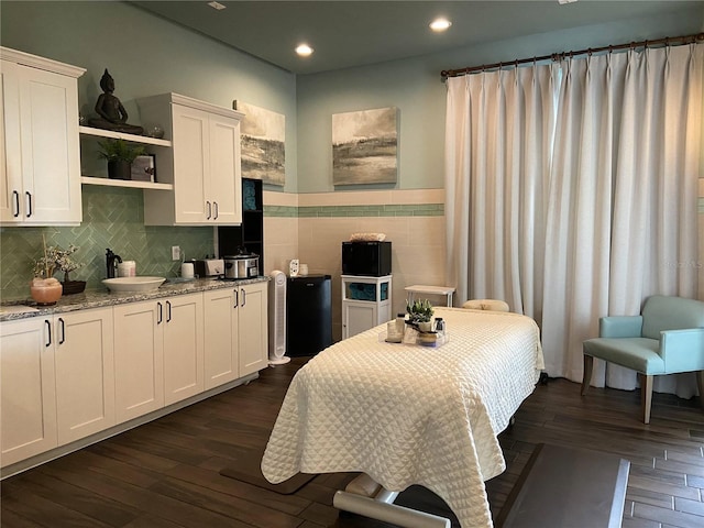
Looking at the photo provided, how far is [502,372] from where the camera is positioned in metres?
2.51

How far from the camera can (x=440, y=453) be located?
6.66 ft

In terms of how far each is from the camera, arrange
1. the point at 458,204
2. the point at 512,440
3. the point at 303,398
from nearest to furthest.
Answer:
the point at 303,398 < the point at 512,440 < the point at 458,204

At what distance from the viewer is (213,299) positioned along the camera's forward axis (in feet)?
12.9

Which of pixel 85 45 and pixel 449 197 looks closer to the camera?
pixel 85 45

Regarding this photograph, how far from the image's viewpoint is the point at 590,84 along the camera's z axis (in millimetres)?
4219

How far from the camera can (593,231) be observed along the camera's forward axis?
4.27 m

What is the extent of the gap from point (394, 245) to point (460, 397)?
337cm

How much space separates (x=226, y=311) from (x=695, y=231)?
3.66m

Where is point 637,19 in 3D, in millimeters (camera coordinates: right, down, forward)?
(2281, -1956, 4152)

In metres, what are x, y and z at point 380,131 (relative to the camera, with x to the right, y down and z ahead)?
(0.29, -1.35, 5.29)

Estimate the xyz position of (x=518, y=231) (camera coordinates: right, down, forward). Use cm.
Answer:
(147, -29, 459)

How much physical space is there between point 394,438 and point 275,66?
14.4 feet

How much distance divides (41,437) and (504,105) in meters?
4.25

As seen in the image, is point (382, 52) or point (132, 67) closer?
point (132, 67)

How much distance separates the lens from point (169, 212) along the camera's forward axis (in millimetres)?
3869

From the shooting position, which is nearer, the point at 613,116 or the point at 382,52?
the point at 613,116

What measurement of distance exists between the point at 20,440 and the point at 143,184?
176 centimetres

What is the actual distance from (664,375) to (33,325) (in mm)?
4451

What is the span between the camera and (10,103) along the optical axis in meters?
2.83

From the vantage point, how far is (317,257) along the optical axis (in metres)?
5.79

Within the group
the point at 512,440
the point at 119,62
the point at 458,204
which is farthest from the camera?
the point at 458,204

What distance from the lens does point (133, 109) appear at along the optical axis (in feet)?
12.8
